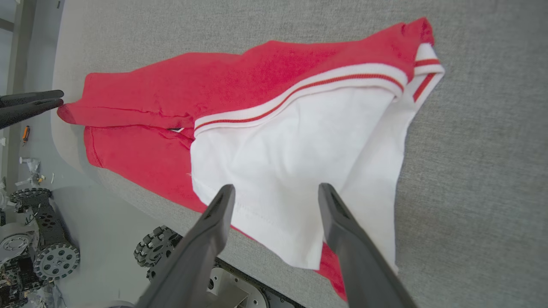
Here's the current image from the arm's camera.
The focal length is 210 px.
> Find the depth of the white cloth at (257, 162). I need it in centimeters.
The depth is 14.1 centimeters.
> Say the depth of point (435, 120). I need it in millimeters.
Roughly 123 millimeters from the viewpoint.
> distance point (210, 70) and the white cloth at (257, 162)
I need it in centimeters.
Best guess: 9.4 centimeters.
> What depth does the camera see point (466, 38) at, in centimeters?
Point (466, 38) sits about 11.6 centimeters away.
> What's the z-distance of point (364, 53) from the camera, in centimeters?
It's roughly 10.9 centimeters from the lens.
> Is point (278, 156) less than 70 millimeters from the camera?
No.
